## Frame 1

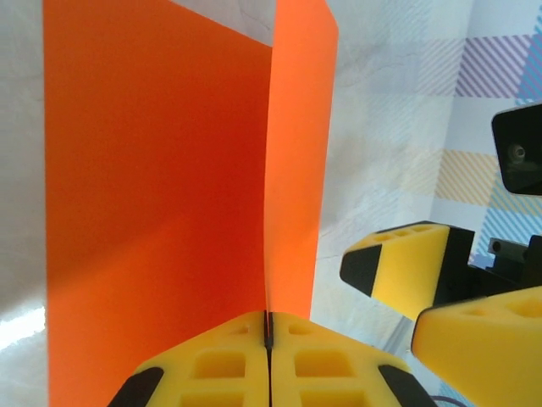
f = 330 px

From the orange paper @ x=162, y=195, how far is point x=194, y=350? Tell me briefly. Around 0.06 metres.
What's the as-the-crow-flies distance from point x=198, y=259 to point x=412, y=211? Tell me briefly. Estimated: 0.38 metres.
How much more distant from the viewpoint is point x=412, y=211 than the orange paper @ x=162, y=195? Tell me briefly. Something like 0.33 metres.
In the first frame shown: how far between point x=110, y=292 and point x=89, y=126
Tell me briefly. Just about 0.05 metres.
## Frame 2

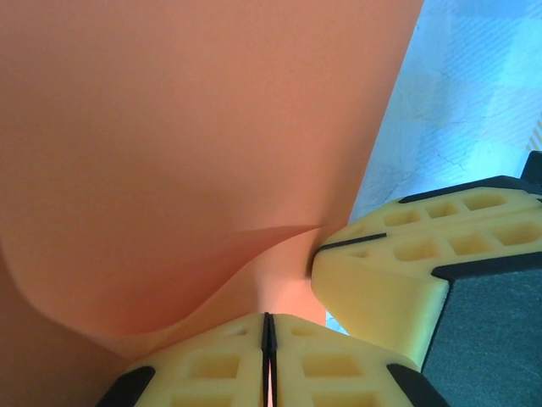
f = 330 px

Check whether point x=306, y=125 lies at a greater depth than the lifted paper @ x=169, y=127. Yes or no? yes
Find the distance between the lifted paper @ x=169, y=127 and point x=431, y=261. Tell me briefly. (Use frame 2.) About 0.07 metres apart.
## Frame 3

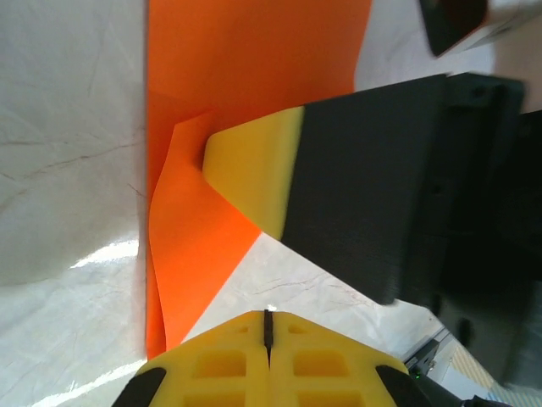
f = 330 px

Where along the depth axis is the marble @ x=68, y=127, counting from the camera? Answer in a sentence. Its depth is about 0.08 metres.
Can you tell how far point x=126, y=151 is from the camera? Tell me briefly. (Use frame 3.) Roughly 0.09 metres from the viewpoint.
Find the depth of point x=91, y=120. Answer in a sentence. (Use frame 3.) I'd estimate 0.09 metres.
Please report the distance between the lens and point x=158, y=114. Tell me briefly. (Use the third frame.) Somewhere near 0.10 metres.
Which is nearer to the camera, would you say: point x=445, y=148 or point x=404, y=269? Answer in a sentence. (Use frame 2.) Point x=404, y=269 is closer to the camera.
